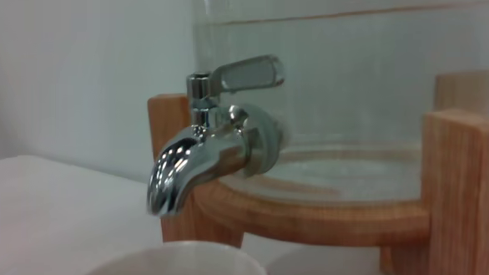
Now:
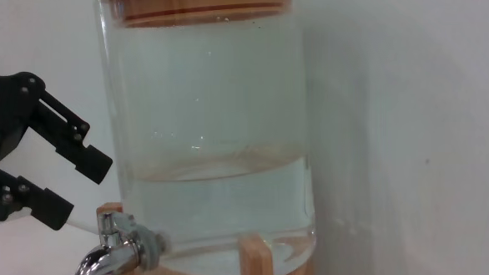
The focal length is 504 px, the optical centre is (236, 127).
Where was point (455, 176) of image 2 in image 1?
out of view
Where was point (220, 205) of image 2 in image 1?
[388, 63]
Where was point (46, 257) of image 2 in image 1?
[43, 196]
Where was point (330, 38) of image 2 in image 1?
out of view
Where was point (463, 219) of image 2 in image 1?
out of view
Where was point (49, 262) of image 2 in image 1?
[49, 202]
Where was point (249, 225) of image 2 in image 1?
[430, 98]
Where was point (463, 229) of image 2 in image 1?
out of view
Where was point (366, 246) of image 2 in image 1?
out of view
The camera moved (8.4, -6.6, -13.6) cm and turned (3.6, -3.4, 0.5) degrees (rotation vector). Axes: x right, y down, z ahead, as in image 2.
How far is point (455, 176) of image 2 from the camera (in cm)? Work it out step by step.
Same point in image 1: out of view, so can't triangulate
Estimated depth: about 39.3 cm
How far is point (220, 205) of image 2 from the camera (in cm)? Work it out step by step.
Same point in image 1: (388, 63)
Lens distortion: small
Without the rotation = (388, 63) rotated by (-3.6, 3.4, -0.5) degrees = (420, 93)
Parallax in x = 420 - 220 = 200 px
Pixels from centre = 420 - 236 = 184 px
Depth = (focal length * move right - pixels from centre * move ahead) / parallax = (504 * 8.4 - 184 * (-13.6)) / 200 = (4233.6 - (-2502.4)) / 200 = 6736 / 200 = 33.7 cm
